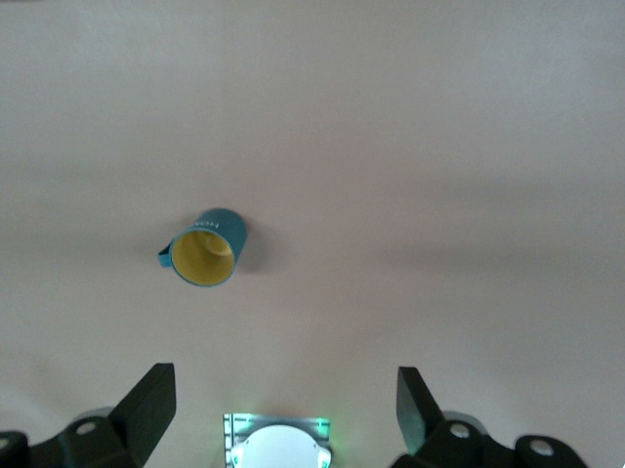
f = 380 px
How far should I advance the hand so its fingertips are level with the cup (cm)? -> 38.7
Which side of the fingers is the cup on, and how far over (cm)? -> 14.9 to the left
